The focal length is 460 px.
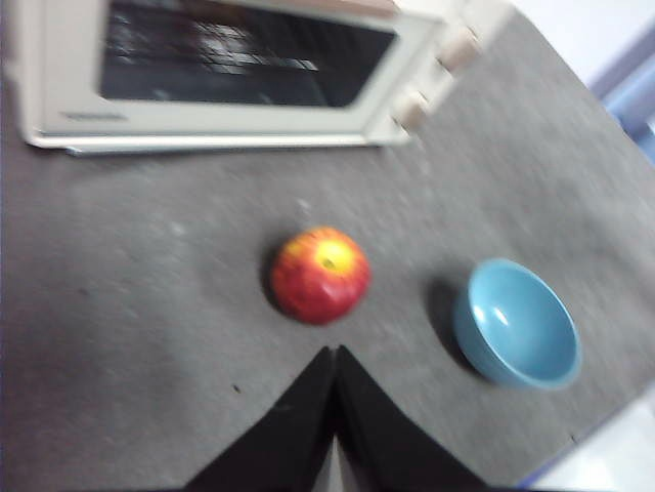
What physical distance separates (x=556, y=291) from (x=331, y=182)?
12.00 inches

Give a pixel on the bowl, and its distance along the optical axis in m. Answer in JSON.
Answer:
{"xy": [517, 323], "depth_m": 0.474}

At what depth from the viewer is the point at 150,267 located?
0.35 meters

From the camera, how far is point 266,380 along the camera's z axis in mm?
344

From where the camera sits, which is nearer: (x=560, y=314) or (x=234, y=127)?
(x=234, y=127)

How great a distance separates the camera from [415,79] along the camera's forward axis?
445mm

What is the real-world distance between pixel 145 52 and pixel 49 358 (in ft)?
0.67

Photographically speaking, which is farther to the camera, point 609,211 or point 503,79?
point 503,79

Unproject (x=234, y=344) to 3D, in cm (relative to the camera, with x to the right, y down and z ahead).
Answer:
(-7.5, 7.3, 34.7)

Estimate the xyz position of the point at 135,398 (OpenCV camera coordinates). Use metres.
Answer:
(-0.128, 0.097, 0.300)

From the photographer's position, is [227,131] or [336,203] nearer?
[227,131]

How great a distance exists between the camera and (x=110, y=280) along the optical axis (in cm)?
33.2

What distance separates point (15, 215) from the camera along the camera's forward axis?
327 millimetres

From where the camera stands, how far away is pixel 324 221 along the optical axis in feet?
1.49

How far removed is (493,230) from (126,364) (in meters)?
0.43

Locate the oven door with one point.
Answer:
(247,62)

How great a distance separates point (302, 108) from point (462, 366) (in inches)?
11.02

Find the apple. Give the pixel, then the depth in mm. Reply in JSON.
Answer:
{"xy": [319, 275], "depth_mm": 350}

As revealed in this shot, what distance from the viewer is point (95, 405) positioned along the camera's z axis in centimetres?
28.8

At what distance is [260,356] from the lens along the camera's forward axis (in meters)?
0.35
